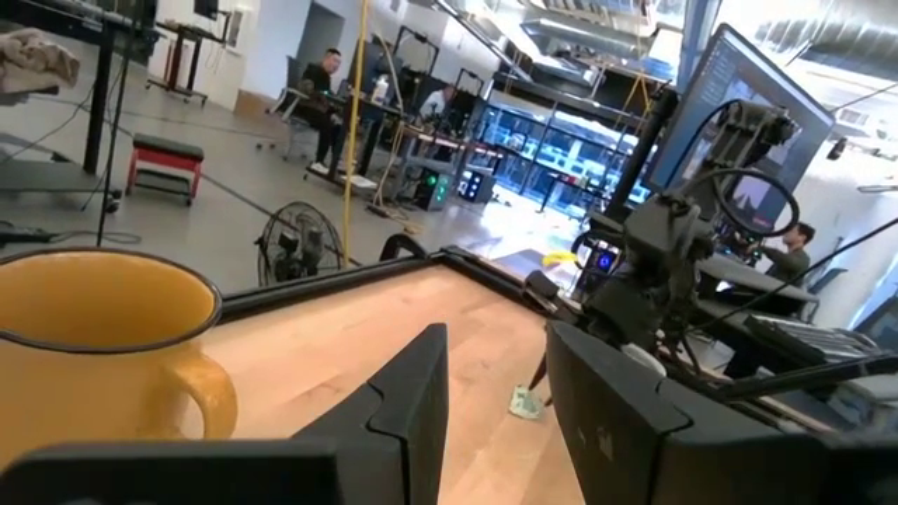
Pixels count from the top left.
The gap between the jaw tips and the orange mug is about 27.1 centimetres.
